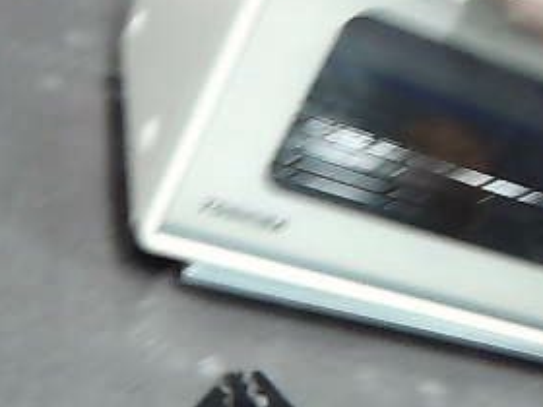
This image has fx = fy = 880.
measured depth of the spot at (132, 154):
430 millimeters
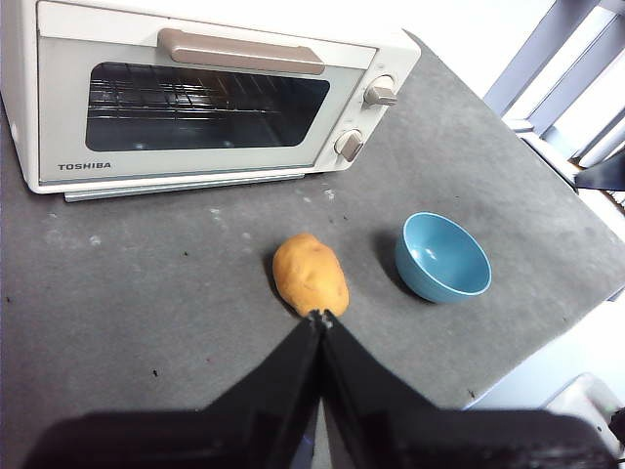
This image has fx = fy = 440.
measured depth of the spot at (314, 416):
107 millimeters
